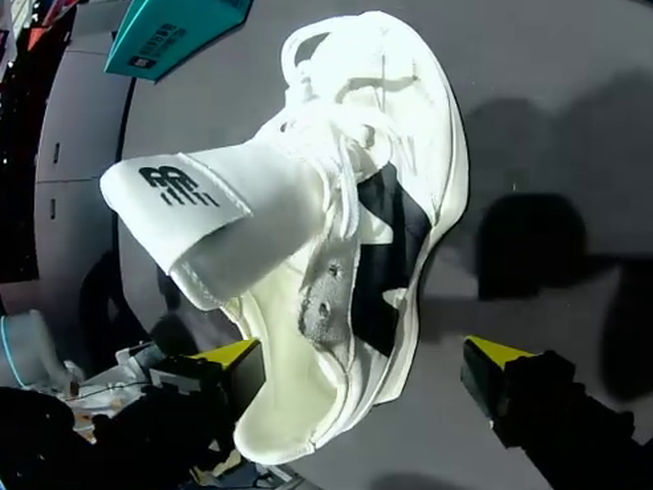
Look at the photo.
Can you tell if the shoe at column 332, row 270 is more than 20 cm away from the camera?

no

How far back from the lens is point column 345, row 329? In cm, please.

11.0 cm

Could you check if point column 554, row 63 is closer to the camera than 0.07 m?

no

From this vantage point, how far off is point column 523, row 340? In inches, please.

5.7 in

